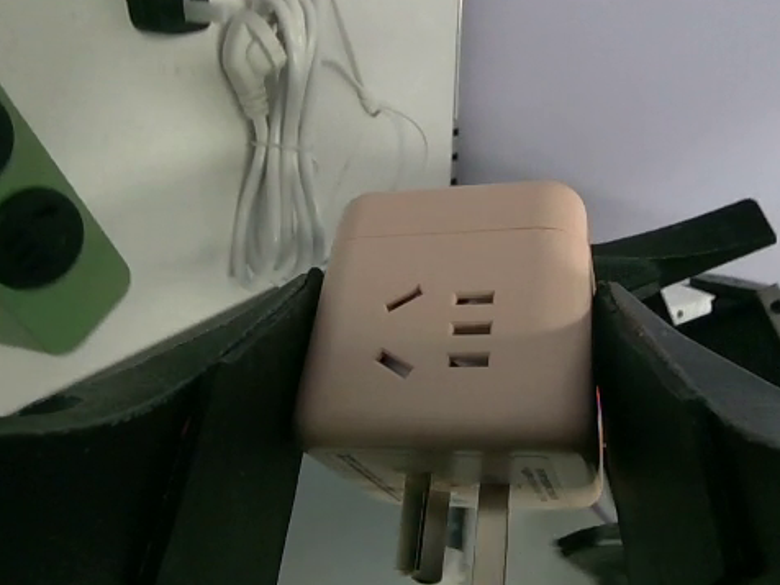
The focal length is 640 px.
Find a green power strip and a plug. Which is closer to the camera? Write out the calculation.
Green power strip: pixel (46, 276), depth ~ 23.2 cm
Plug: pixel (446, 392), depth ~ 11.4 cm
Compare the depths: 11.4 < 23.2
Answer: plug
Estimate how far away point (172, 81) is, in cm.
31.7
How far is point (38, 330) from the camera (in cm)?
23.3
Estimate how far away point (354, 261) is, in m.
0.132
